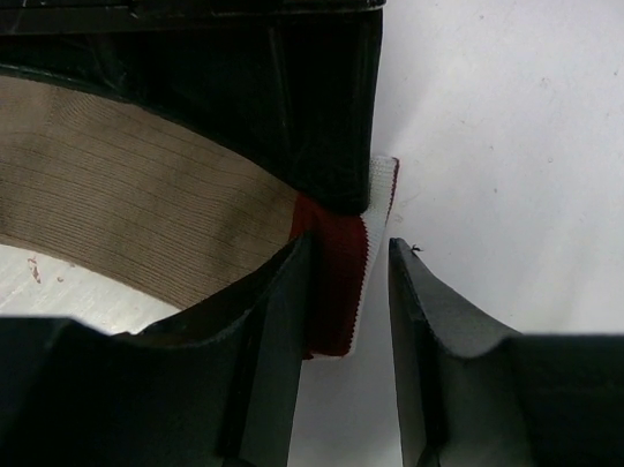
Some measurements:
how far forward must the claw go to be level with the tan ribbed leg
0.7 inches forward.
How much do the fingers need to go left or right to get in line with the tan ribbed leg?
From here, 3.3 inches left.
